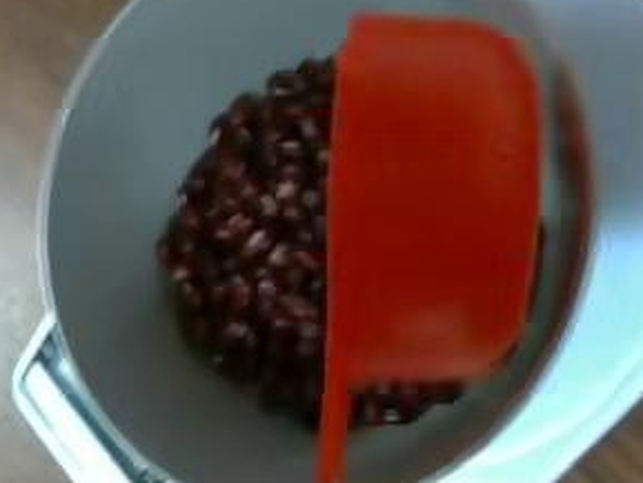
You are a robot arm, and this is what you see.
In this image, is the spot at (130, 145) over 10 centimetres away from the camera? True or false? true
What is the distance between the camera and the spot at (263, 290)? 17.6 centimetres or so.
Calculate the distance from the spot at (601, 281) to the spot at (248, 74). I get 9.9 centimetres.
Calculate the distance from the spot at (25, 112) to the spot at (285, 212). Approximately 16.4 centimetres.
